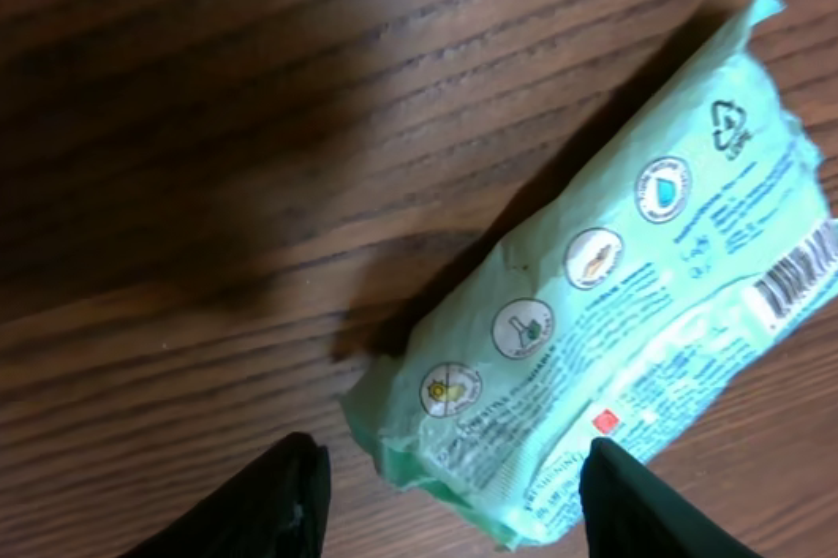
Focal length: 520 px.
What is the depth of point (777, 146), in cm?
10.6
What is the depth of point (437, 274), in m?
0.121
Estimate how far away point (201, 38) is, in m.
0.089
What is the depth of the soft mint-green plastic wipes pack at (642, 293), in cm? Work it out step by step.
Actual size ≈ 11.4 cm
Endpoints: (432, 495), (806, 136)
Size in the image = √((806 − 432)² + (495 − 136)²) = 518 px
Depth = focal length × actual size ÷ size in the image = 520 × 11.4 ÷ 518 = 11.4 cm
